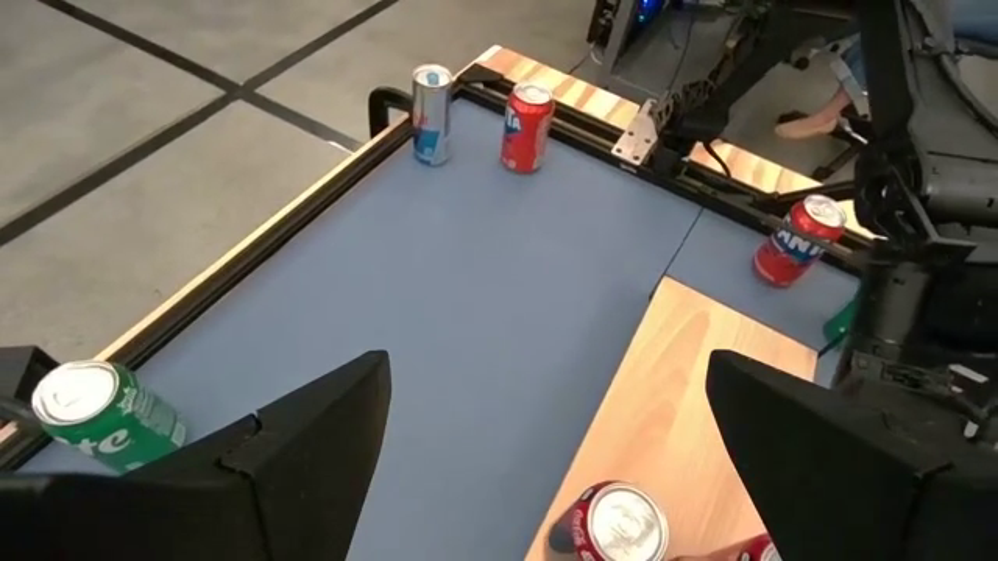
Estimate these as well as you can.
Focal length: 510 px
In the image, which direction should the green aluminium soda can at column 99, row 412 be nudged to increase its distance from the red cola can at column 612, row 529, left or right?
left

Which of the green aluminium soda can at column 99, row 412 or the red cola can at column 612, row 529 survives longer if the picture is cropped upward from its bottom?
the green aluminium soda can

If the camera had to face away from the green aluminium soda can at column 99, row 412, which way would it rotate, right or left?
right

